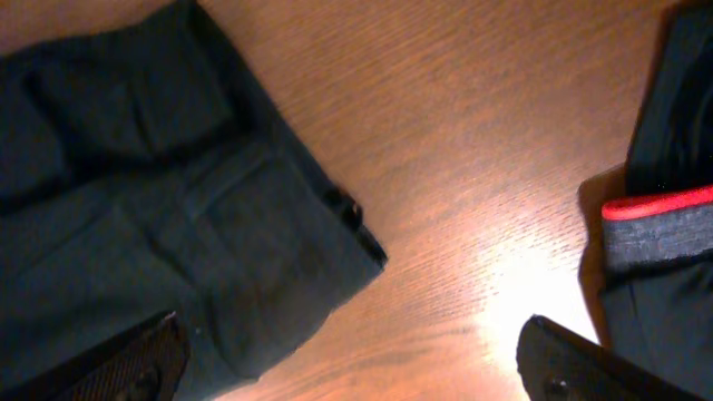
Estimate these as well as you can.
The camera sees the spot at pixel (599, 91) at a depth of 23.0cm.
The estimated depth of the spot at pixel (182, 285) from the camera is 25.3cm.
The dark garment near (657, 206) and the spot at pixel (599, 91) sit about 7.9cm from each other.
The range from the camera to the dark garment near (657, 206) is 21.7cm.
